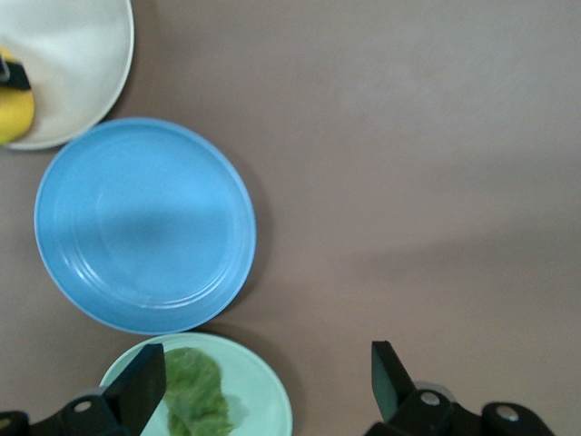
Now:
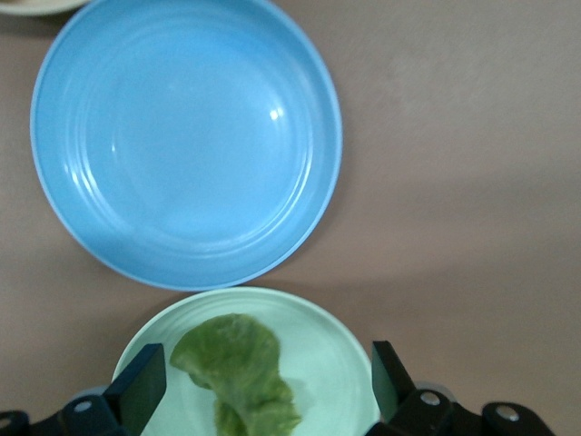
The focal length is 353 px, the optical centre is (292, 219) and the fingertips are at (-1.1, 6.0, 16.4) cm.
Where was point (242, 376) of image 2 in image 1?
[188, 395]
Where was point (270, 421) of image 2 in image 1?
[208, 428]
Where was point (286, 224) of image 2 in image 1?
[222, 285]
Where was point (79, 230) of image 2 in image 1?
[69, 289]
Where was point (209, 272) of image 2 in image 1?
[166, 320]
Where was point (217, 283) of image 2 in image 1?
[172, 329]
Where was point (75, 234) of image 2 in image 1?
[66, 292]
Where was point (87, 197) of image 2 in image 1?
[76, 265]
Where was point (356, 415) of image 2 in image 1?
[278, 424]
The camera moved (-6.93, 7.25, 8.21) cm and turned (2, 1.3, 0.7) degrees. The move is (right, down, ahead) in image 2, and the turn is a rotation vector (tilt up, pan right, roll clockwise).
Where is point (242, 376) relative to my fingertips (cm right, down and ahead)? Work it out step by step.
In image 1: (188, 395)
Lens distortion: small
Without the rotation = (188, 395) rotated by (-2, -1.3, -0.7) degrees = (180, 413)
Parallax in x = 180 − 242 = -62 px
Pixels from centre = 180 − 292 = -112 px
Depth = (focal length × move right − pixels from centre × move ahead) / parallax = (353 × (-6.93) − (-112) × 8.21) / (-62) = (-2446.29 − (-919.52)) / (-62) = -1526.77 / (-62) = 24.6 cm
Right of the camera = (x − centre x) × depth / focal length = (242 − 292) × 24.6 / 353 = -3.5 cm
Down from the camera = (y − centre y) × depth / focal length = (376 − 219) × 24.6 / 353 = 10.9 cm
Offset = (right, down, depth) − fingertips = (-3.5, 10.9, 24.6) − (-1.1, 6.0, 16.4) = (-2.4, 4.9, 8.2) cm
Between the fingers? no
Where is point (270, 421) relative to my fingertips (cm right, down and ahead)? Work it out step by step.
In image 1: (208, 428)
Lens distortion: small
Without the rotation = (208, 428) rotated by (-2, -1.3, -0.7) degrees = (200, 447)
Parallax in x = 200 − 270 = -70 px
Pixels from centre = 200 − 292 = -92 px
Depth = (focal length × move right − pixels from centre × move ahead) / parallax = (353 × (-6.93) − (-92) × 8.21) / (-70) = (-2446.29 − (-755.32)) / (-70) = -1690.97 / (-70) = 24.2 cm
Right of the camera = (x − centre x) × depth / focal length = (270 − 292) × 24.2 / 353 = -1.5 cm
Down from the camera = (y − centre y) × depth / focal length = (421 − 219) × 24.2 / 353 = 13.8 cm
Offset = (right, down, depth) − fingertips = (-1.5, 13.8, 24.2) − (-1.1, 6.0, 16.4) = (-0.4, 7.8, 7.8) cm
Between the fingers? no
